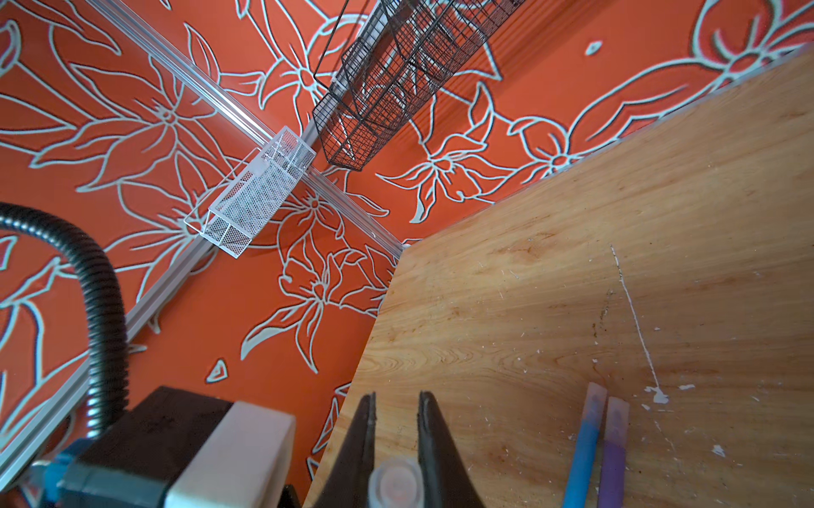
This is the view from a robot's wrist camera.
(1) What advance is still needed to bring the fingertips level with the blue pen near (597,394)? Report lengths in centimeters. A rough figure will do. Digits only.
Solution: 12
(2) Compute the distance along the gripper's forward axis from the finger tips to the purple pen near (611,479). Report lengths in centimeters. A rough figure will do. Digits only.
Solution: 6
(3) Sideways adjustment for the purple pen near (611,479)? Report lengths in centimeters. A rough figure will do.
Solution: right: 18
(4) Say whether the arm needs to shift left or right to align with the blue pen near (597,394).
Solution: right
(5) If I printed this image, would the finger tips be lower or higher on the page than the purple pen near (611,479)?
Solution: higher
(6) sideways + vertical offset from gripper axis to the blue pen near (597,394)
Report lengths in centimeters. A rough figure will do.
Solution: right: 20 / down: 16
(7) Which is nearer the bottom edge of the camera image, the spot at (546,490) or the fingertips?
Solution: the spot at (546,490)
